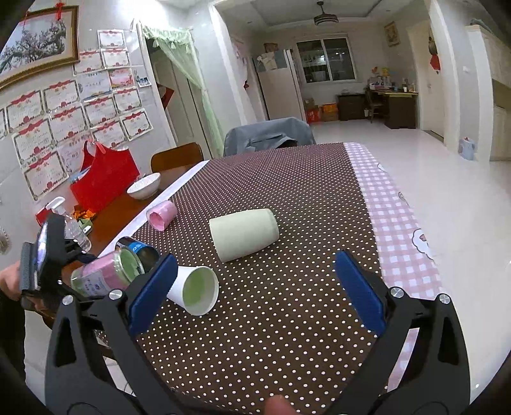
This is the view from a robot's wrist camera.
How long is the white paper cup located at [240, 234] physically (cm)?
10.6

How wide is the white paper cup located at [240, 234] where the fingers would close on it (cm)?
7.0

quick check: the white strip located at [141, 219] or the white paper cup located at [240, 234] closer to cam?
white paper cup

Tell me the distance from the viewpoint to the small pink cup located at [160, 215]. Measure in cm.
45.1

